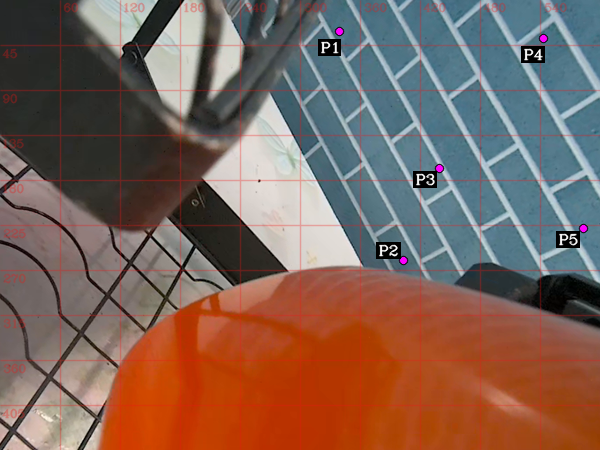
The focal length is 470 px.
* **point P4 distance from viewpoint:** 60 centimetres
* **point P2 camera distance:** 70 centimetres
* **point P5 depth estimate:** 60 centimetres
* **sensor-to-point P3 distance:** 66 centimetres
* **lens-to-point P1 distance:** 71 centimetres
